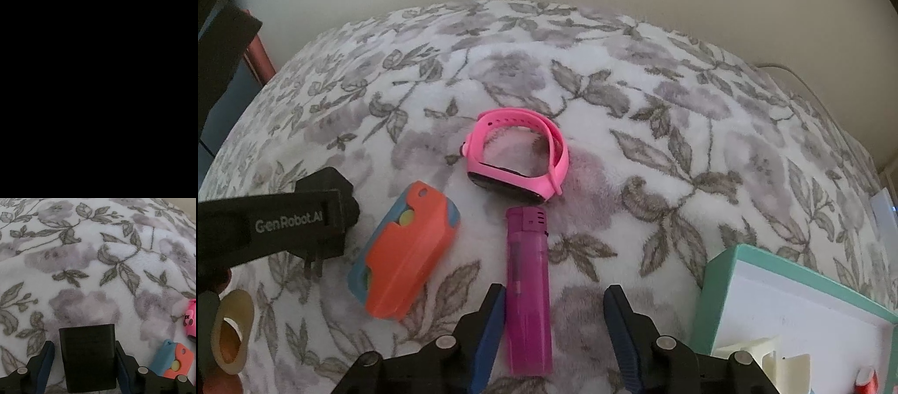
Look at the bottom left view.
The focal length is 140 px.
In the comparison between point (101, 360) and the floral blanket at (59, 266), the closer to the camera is point (101, 360).
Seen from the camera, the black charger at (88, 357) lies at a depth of 9.5 centimeters.
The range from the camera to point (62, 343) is 9.6 centimeters.
